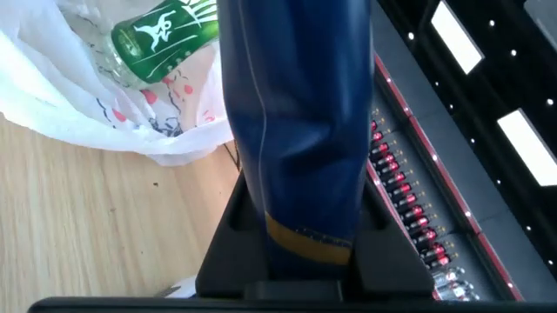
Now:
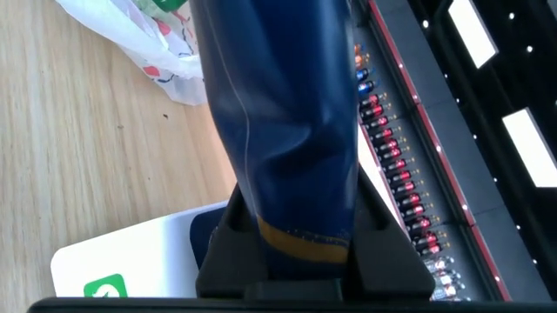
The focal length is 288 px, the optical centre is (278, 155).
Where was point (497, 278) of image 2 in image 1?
[511, 286]
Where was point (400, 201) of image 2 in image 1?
[403, 214]
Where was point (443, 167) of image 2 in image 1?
[442, 176]
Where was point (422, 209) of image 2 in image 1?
[426, 220]
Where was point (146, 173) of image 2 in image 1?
[139, 247]
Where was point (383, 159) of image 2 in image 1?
[382, 174]
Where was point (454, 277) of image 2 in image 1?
[467, 289]
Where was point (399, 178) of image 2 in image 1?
[400, 191]
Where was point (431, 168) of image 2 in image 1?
[430, 178]
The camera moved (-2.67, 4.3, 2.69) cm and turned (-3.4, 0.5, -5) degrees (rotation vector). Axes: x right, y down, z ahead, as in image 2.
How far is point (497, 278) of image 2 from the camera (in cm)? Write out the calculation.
Match in image 1: (511, 286)
Lens distortion: small
Corrected for the turn = (511, 286) rotated by (3.4, -0.5, 5) degrees = (490, 284)
Disparity in x = 490 − 497 = -7 px, too small to triangulate
Estimated depth ≈ 165.3 cm
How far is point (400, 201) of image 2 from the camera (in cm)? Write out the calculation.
Match in image 1: (403, 214)
Lens distortion: small
Corrected for the turn = (403, 214) rotated by (3.4, -0.5, 5) degrees = (394, 207)
Disparity in x = 394 − 400 = -6 px, too small to triangulate
Estimated depth ≈ 183.0 cm
